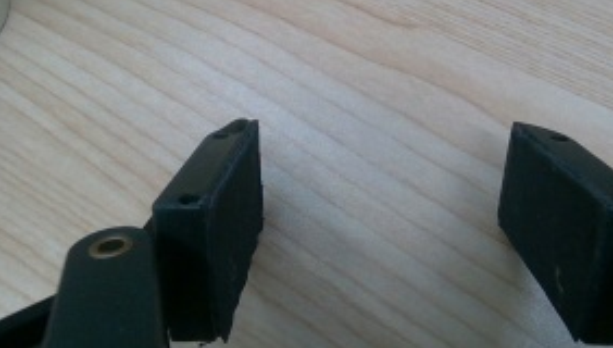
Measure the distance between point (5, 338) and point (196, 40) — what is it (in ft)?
0.301

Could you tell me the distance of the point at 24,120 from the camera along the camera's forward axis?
0.415 feet

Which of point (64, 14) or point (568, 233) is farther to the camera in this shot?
point (64, 14)

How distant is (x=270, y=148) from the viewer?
118mm

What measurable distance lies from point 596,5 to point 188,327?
0.460 feet

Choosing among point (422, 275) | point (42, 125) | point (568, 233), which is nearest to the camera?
point (568, 233)

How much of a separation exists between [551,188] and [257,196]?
56 mm

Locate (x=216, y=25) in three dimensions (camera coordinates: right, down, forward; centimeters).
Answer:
(-2.6, -4.4, 13.7)

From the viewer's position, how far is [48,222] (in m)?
0.114

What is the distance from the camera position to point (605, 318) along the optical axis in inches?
2.67

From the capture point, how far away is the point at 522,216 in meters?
0.083

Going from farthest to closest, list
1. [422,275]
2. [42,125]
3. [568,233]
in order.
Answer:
[42,125], [422,275], [568,233]

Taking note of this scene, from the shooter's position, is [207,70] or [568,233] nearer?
[568,233]

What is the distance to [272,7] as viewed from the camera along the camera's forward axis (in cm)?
13.9

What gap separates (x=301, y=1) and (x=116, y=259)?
0.332 ft

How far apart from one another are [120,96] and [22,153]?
0.027 meters

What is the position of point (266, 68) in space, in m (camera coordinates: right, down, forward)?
(-0.011, -0.029, 0.129)

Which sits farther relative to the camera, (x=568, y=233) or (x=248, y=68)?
(x=248, y=68)

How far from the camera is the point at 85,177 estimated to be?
118 millimetres

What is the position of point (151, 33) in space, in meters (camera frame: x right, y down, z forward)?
(-0.045, -0.041, 0.137)

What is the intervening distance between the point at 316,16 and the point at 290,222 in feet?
0.209

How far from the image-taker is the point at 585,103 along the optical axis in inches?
4.63

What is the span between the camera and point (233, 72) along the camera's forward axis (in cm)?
12.9
